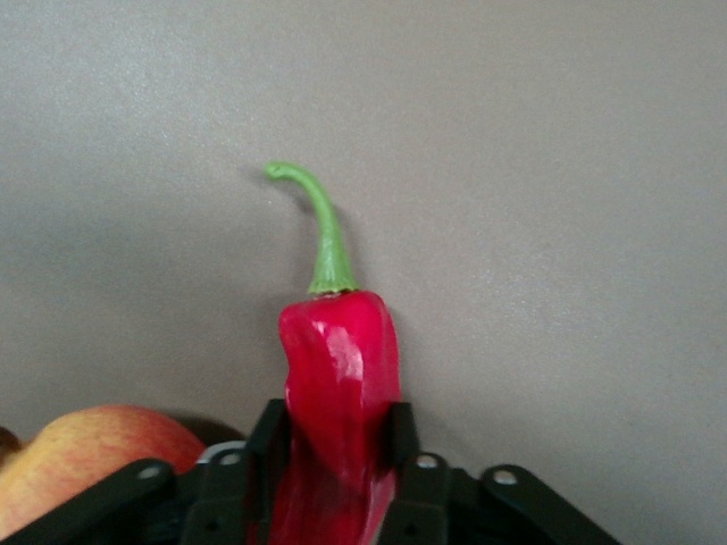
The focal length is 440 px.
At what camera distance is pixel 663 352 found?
0.567ft

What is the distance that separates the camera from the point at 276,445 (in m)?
0.137

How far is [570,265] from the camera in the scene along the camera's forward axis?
0.563 feet

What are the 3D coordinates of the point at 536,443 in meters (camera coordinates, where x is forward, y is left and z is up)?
(0.173, -0.067, -0.066)

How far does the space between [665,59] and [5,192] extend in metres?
0.261

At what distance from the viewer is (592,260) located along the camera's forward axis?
172 millimetres

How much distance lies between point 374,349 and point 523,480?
0.185 ft

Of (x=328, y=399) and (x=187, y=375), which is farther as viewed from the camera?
(x=187, y=375)

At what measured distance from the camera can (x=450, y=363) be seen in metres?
0.172

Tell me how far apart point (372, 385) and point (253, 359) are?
0.176 feet

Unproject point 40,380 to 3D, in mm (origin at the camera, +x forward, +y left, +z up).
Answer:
(168, 126, -40)

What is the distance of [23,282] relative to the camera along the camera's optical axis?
0.554 feet

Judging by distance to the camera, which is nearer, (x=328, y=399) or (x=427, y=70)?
(x=328, y=399)

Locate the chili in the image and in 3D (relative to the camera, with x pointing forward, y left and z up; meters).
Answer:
[341,363], at (0.137, 0.008, -0.027)

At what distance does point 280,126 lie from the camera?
168mm

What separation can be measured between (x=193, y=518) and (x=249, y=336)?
8.6 centimetres

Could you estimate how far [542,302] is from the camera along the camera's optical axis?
172mm
